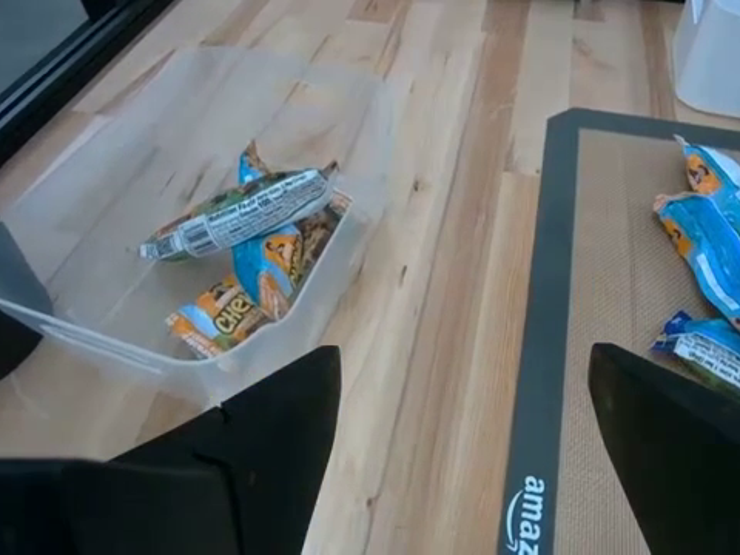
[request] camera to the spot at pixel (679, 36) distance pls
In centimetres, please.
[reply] approximately 41.3 centimetres
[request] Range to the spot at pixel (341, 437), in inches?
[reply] approximately 9.8 inches
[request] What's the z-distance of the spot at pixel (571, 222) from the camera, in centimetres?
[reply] approximately 32.1 centimetres
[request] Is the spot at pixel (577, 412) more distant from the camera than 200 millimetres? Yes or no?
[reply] yes
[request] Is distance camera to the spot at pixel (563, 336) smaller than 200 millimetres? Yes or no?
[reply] no
